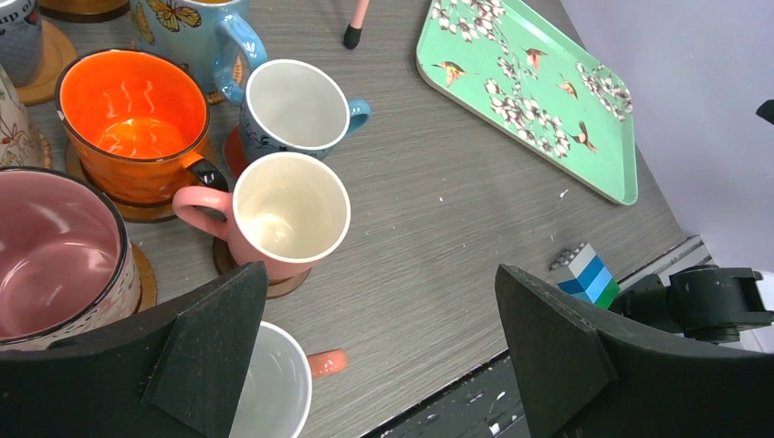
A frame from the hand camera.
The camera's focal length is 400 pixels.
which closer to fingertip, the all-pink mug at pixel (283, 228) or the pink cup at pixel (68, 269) the all-pink mug
